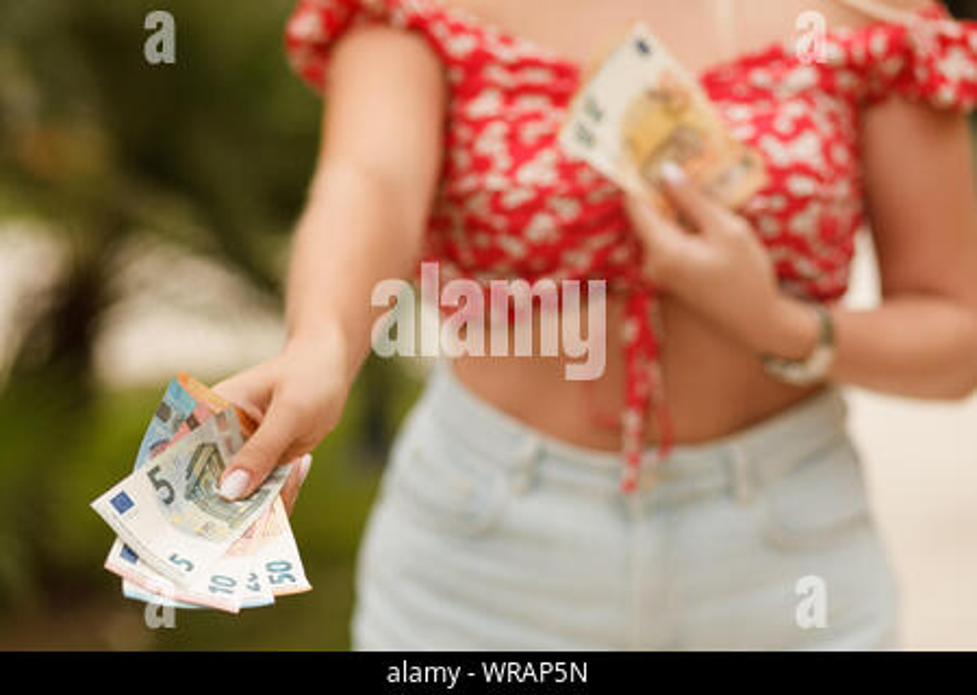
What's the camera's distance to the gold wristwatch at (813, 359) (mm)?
Around 1308 mm.
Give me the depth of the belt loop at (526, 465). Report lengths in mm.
Close to 1298 mm.
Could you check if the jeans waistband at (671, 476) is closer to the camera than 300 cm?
Yep
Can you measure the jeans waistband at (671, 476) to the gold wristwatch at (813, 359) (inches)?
They're about 4.9 in apart.
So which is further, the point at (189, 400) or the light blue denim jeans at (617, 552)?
I'd go with the light blue denim jeans at (617, 552).
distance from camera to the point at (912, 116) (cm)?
That's 132.3 cm.
